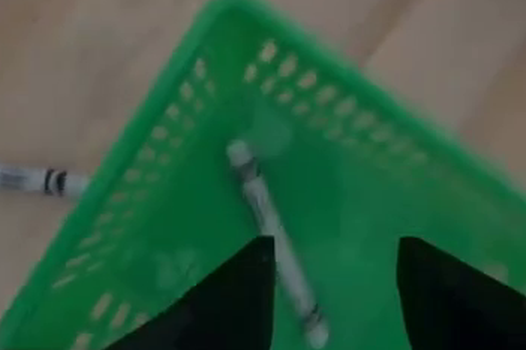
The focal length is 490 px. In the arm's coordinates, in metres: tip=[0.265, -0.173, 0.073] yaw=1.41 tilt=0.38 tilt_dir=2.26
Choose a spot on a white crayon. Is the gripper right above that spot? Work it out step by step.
White crayon: at (243, 162)
Where the gripper would land: (274, 216)
Error right in the image: about -0.011 m
Error up in the image: about 0.020 m
Image right, in the arm's axes = (cos(yaw), sin(yaw)) = (cos(1.41), sin(1.41)) = (0.160, 0.987)
Image up, in the arm's axes = (-sin(yaw), cos(yaw)) = (-0.987, 0.160)
Move = error right * image right + error up * image up = -0.011 * (0.160, 0.987) + 0.020 * (-0.987, 0.160) = (-0.022, -0.008) m
New position = tip + move = (0.265, -0.173) + (-0.022, -0.008) = (0.243, -0.181) m
Length of the move = sqrt((-0.022)^2 + (-0.008)^2) = 0.023 m
Lined up (within 0.02 m)? 0.023 >= 0.02, so no
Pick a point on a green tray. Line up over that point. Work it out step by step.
Green tray: at (373, 180)
Where the gripper would land: (274, 216)
Error right in the image: about 0.040 m
Error up in the image: about 0.012 m
Image right, in the arm's axes = (cos(yaw), sin(yaw)) = (cos(1.41), sin(1.41)) = (0.160, 0.987)
Image up, in the arm's axes = (-sin(yaw), cos(yaw)) = (-0.987, 0.160)
Move = error right * image right + error up * image up = 0.040 * (0.160, 0.987) + 0.012 * (-0.987, 0.160) = (-0.005, 0.041) m
New position = tip + move = (0.265, -0.173) + (-0.005, 0.041) = (0.260, -0.132) m
Length of the move = sqrt((-0.005)^2 + 0.041^2) = 0.041 m
Lined up before moving (within 0.02 m)? 0.041 >= 0.02, so no
